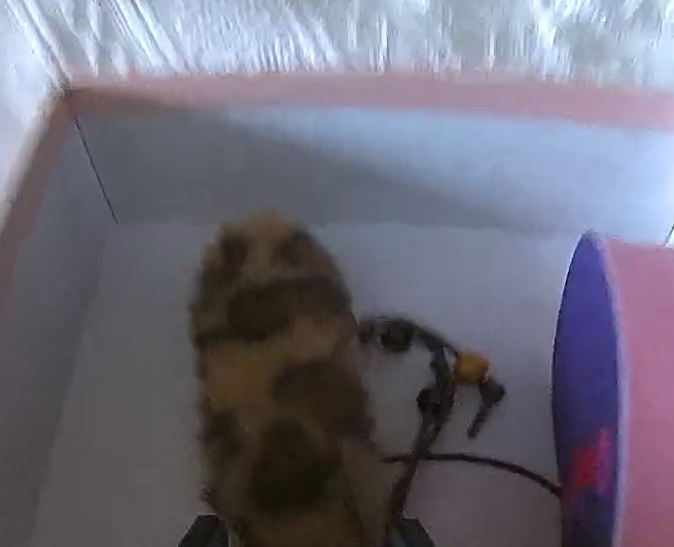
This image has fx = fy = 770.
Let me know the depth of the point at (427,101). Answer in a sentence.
The camera is 208 mm from the point at (427,101).
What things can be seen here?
A fuzzy spotted object, a dark branching item with a small orange round piece, a pink and purple object, a pale box and dark gripper tips.
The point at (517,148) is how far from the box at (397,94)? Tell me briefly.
About 39 mm apart.
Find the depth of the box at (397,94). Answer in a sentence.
That's 207 mm.
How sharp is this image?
Blurry and soft.
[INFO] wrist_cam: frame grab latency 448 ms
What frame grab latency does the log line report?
The log line reports a frame grab latency of 448 ms.
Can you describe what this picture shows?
A fuzzy tan and brown spotted object is held between dark gripper tips above a pale box with pinkish edges, with a dark twig-like item and a pink and purple object inside it.
